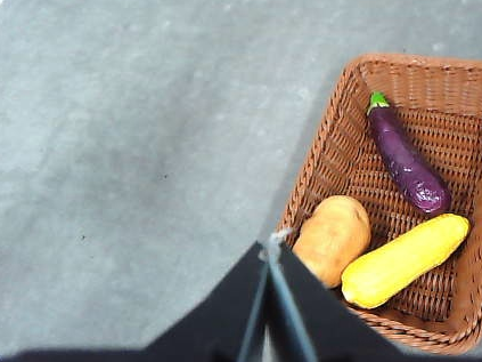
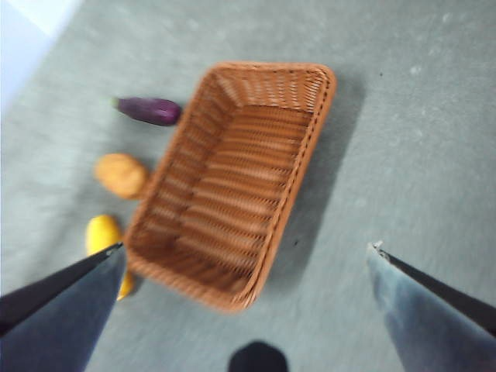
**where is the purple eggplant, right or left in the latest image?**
left

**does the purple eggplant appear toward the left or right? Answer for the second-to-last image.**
right

